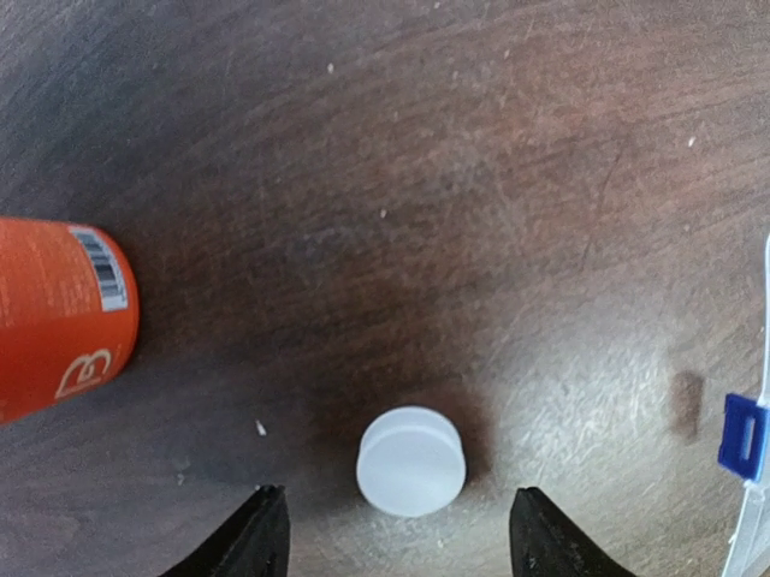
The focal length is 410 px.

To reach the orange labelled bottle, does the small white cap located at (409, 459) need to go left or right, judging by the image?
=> left
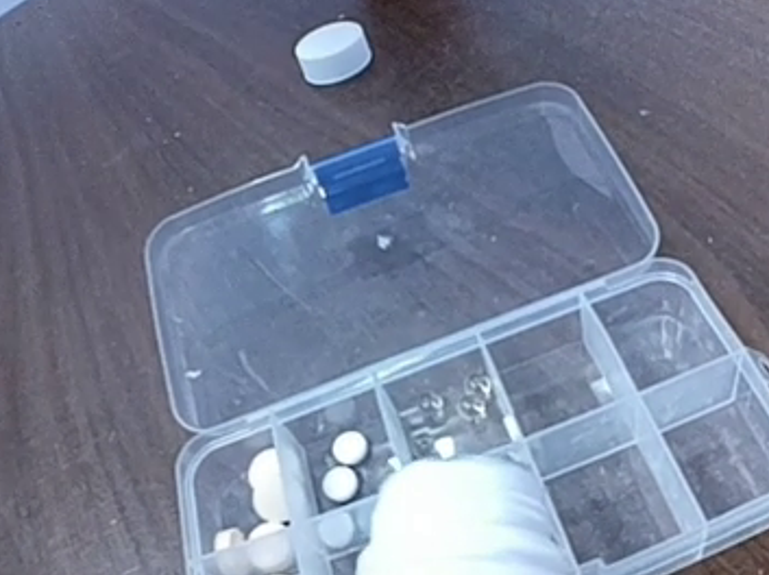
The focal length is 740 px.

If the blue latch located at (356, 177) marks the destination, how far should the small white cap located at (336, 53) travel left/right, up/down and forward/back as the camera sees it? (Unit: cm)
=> right 1.7 cm, down 6.6 cm and back 6.4 cm
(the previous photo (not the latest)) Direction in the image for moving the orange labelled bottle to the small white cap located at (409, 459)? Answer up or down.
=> down
